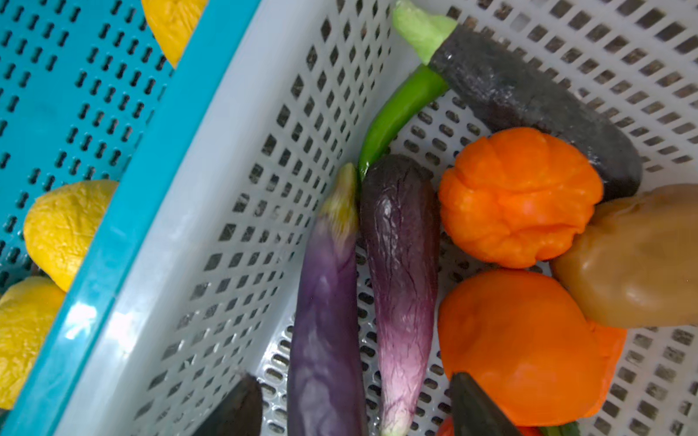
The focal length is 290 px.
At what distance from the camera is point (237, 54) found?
0.277ft

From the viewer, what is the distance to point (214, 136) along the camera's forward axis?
0.084m

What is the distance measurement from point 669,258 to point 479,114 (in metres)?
0.107

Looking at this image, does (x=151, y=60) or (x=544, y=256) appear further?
(x=151, y=60)

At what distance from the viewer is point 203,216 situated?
0.280 ft

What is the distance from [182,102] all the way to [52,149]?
0.160m

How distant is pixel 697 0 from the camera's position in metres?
0.112

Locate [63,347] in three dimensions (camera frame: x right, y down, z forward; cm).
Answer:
(-7.9, 3.4, 8.2)

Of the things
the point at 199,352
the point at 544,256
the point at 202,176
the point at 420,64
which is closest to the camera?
the point at 202,176

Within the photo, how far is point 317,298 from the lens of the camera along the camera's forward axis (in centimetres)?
15.1

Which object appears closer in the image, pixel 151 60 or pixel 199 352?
pixel 199 352

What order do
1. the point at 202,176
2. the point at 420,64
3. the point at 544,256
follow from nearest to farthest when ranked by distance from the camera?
the point at 202,176 → the point at 544,256 → the point at 420,64

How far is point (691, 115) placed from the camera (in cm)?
14.7

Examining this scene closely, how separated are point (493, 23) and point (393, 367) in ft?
0.589

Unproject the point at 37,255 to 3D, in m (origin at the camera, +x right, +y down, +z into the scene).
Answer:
(-0.143, 0.016, 0.137)

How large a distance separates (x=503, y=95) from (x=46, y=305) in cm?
24.9

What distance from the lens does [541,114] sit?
152mm

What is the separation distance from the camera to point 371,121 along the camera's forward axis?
174 mm

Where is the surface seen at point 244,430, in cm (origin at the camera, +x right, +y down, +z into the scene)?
(-2.9, 5.5, 8.0)

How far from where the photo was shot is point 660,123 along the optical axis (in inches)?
6.17

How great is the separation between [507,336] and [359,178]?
0.107 m

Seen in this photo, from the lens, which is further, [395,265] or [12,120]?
[12,120]

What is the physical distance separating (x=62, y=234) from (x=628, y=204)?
27.2 centimetres
